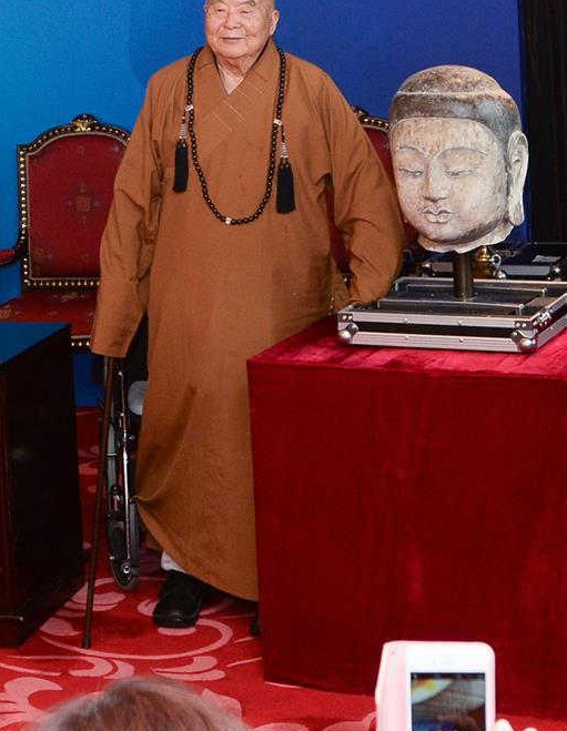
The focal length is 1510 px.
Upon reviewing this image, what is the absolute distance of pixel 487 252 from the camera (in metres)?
3.91

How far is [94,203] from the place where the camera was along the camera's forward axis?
5168mm

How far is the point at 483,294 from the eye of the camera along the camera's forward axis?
330 cm

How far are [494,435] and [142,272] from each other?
112 cm

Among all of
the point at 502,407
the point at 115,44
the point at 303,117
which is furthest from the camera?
the point at 115,44

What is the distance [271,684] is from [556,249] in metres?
1.56

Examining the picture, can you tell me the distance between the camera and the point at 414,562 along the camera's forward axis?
305 centimetres

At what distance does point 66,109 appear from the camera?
17.6 ft

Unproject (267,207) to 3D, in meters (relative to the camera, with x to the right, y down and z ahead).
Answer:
(-0.04, -0.36, 3.45)

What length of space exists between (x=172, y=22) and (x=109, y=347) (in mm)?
1941

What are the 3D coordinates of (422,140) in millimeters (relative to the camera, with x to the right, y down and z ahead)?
(281, -456, 3042)

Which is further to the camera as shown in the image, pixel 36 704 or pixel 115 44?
pixel 115 44

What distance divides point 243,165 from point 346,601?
102cm

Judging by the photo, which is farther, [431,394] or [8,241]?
[8,241]

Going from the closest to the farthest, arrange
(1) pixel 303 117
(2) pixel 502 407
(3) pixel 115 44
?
(2) pixel 502 407 → (1) pixel 303 117 → (3) pixel 115 44

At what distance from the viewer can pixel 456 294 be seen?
3.24 metres

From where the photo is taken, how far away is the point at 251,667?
131 inches

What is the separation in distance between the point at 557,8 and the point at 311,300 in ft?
5.68

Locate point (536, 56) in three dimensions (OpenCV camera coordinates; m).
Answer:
(0.82, -1.00, 4.84)

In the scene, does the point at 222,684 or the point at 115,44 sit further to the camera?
the point at 115,44

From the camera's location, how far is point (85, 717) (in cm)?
117

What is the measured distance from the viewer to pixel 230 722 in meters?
1.18

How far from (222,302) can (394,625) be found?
87cm
